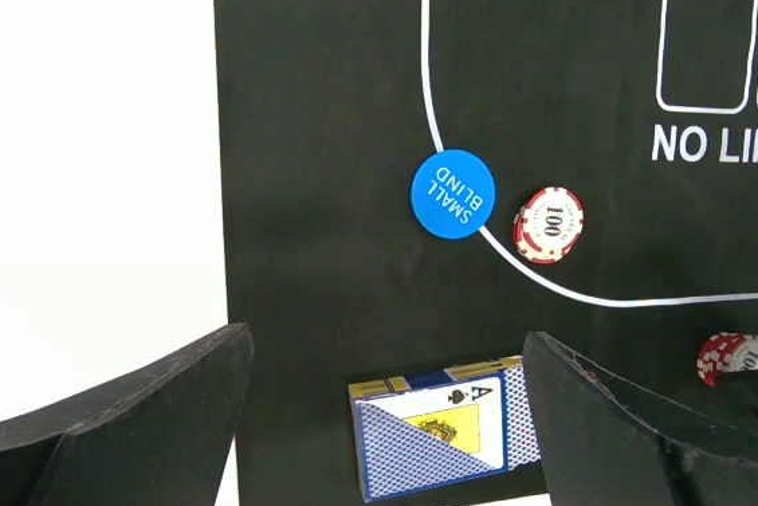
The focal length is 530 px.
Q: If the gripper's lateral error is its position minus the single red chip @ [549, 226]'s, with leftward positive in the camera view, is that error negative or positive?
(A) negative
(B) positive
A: (B)
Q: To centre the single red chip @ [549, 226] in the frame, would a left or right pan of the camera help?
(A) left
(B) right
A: (B)
